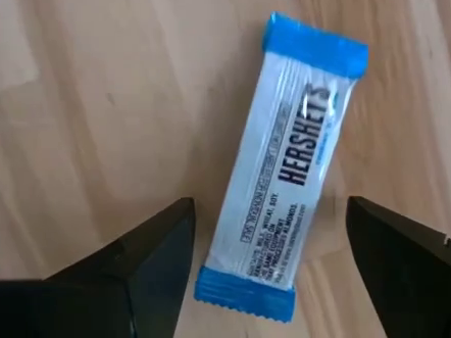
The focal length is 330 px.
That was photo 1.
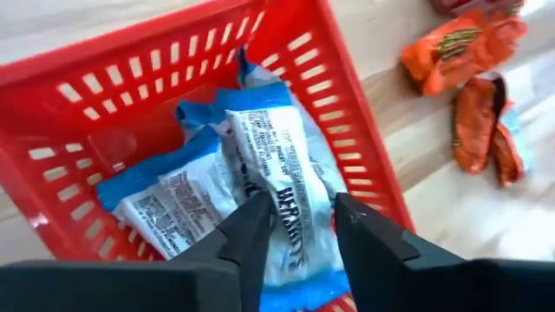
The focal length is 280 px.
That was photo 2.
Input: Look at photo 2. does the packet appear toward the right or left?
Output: left
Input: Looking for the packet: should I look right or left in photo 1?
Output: right
